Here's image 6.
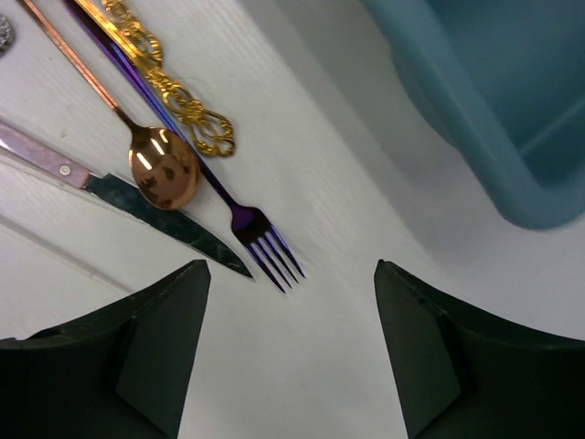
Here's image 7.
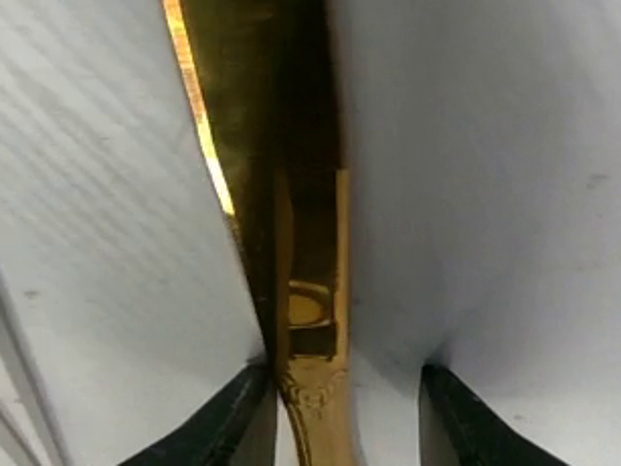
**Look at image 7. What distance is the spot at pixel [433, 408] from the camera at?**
124 mm.

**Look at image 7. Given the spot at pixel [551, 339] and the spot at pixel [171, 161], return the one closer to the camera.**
The spot at pixel [171, 161].

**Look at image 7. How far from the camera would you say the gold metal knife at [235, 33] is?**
96 mm.

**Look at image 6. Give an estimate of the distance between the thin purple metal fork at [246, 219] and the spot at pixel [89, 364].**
170 mm.

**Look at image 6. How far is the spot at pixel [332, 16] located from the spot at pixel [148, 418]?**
225 mm.

